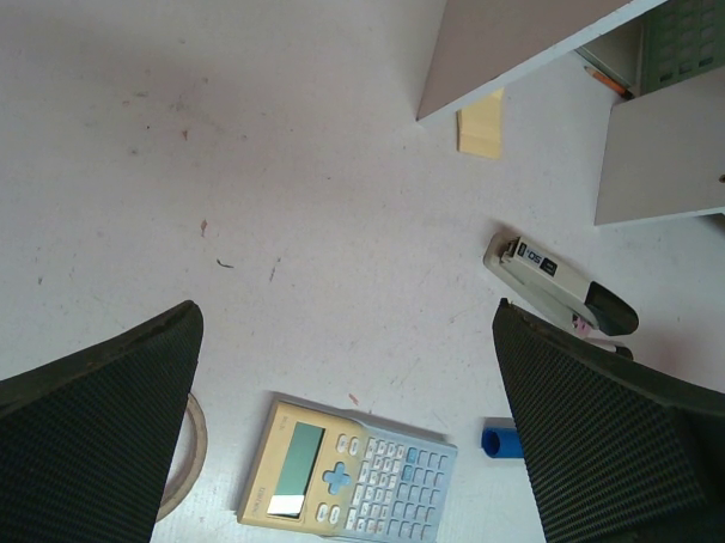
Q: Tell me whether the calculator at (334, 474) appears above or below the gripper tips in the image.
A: below
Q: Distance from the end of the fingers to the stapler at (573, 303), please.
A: 33.4 centimetres
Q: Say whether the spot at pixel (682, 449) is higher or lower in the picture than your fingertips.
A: lower
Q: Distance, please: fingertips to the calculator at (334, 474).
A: 21.9 centimetres
